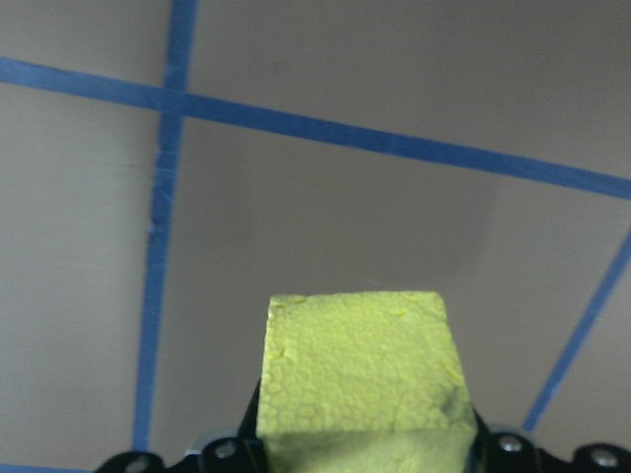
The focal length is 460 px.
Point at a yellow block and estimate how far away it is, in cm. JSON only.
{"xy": [365, 394], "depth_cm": 11.9}
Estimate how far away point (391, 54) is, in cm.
19.2
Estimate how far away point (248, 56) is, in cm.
18.9
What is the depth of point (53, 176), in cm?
20.4
